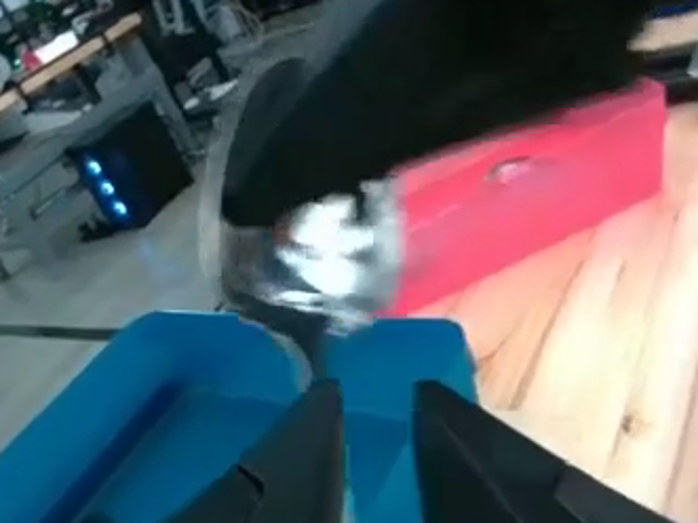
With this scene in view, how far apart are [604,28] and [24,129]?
4.280m

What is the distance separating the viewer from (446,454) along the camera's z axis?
8.4 centimetres

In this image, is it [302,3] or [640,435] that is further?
[302,3]

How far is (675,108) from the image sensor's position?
54.1 centimetres

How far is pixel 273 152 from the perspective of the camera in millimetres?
136

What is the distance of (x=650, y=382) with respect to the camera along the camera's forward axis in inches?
13.08

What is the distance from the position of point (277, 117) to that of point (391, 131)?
0.023 m

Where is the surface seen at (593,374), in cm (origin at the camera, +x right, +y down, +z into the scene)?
(12.4, 5.8, 35.2)

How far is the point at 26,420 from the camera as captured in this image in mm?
2295

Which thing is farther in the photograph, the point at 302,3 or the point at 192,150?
the point at 302,3

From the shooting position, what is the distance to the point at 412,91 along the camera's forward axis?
136 mm

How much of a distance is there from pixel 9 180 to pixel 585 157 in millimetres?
3403

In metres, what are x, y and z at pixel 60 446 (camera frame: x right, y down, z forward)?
(-0.177, 0.113, 0.405)

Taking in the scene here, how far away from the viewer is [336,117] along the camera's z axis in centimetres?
13.5

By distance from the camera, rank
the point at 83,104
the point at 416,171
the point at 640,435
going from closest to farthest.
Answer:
the point at 640,435
the point at 416,171
the point at 83,104

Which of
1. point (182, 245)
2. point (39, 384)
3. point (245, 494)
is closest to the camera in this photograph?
point (245, 494)

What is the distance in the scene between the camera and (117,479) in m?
0.425

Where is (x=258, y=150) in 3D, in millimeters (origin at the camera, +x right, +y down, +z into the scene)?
(-18, -22, 137)

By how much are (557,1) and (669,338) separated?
0.880 feet

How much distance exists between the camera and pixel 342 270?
0.469 feet

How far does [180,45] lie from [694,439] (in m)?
4.728

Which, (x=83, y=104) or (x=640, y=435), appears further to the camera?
(x=83, y=104)

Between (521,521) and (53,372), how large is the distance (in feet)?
8.942
